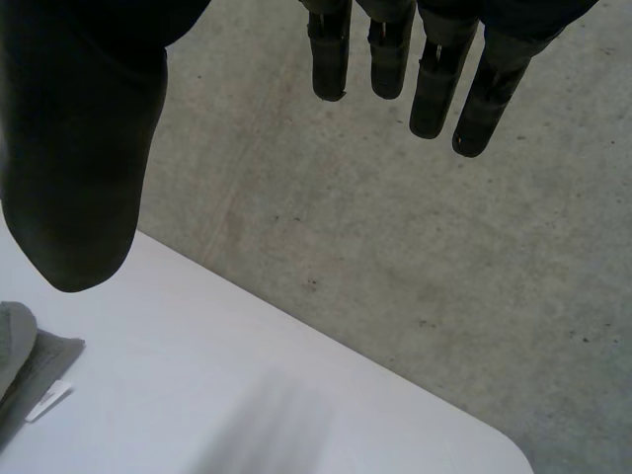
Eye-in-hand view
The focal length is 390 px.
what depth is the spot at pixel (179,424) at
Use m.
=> around 0.392 metres
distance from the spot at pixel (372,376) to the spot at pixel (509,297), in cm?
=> around 26.0 centimetres
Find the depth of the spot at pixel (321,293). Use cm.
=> around 70.7 centimetres
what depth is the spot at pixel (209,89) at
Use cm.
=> around 69.5 centimetres
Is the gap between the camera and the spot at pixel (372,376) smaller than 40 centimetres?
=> no
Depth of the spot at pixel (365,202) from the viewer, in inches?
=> around 26.2 inches
